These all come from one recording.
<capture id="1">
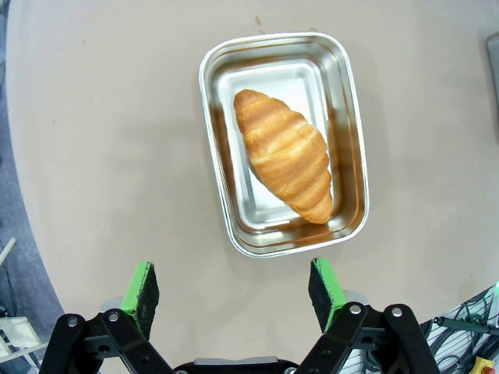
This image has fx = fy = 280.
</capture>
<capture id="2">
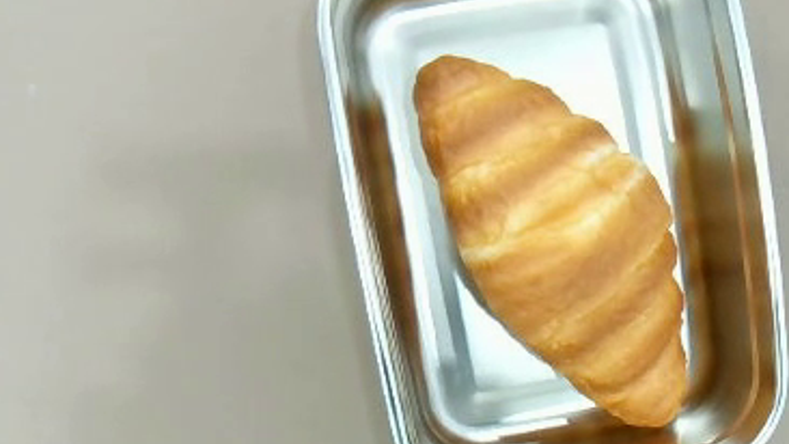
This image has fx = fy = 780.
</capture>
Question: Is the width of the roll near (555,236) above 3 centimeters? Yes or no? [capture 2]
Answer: yes

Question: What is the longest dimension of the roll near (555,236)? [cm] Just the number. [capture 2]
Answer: 13.6

